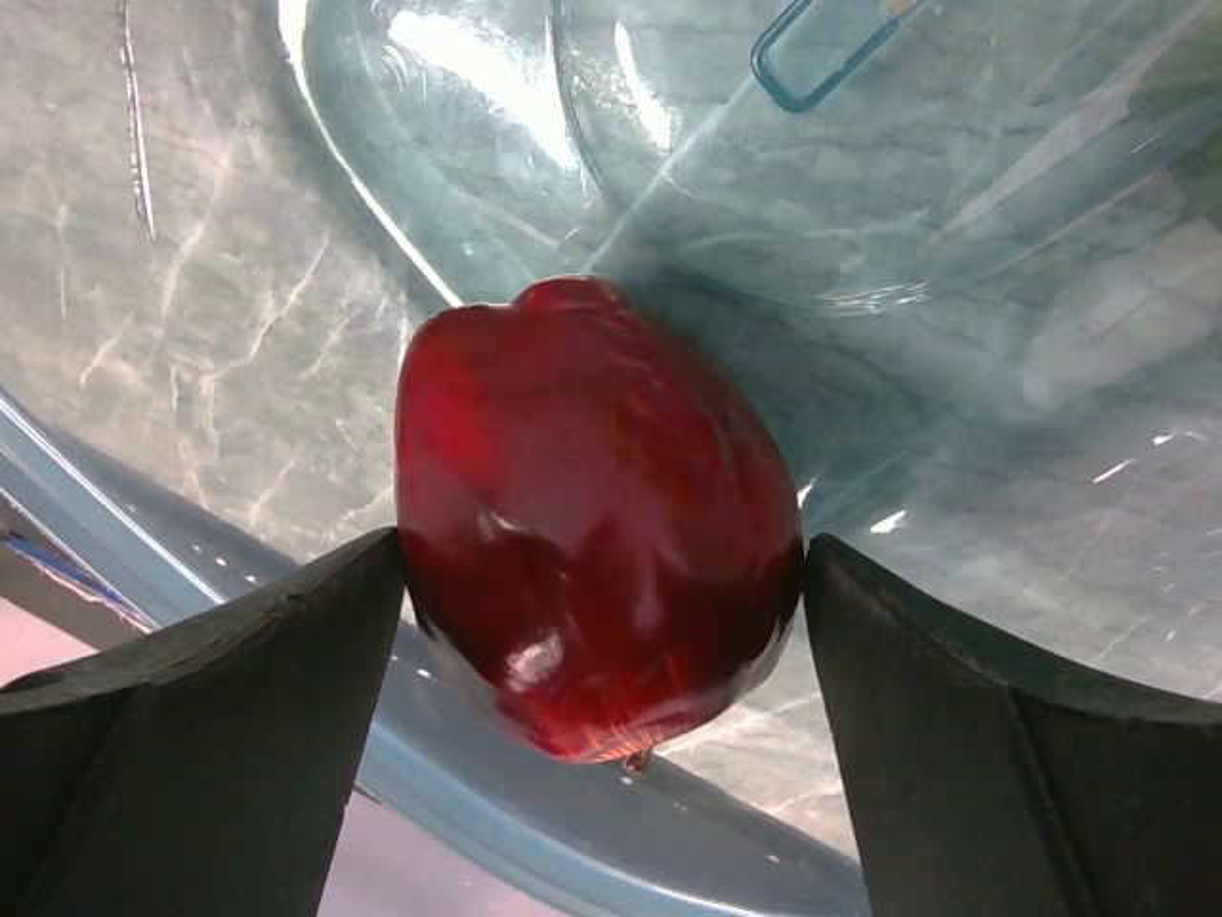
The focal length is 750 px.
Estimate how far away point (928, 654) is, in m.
0.087
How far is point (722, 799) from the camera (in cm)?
25.6
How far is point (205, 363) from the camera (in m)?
0.225
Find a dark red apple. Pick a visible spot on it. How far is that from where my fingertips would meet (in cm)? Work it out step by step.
Where the fingertips would meet: at (599, 547), depth ≈ 14.9 cm
Dark red apple: at (600, 530), depth ≈ 11.3 cm
Forward = object depth − fingertip depth = 11.3 − 14.9 = -3.6 cm
Right of the fingertips ≈ 0.1 cm
Down from the fingertips ≈ -0.7 cm
Straight-line distance = √(forward² + right² + down²) = √((-3.6)² + 0.1² + (-0.7)²) = 3.7 cm
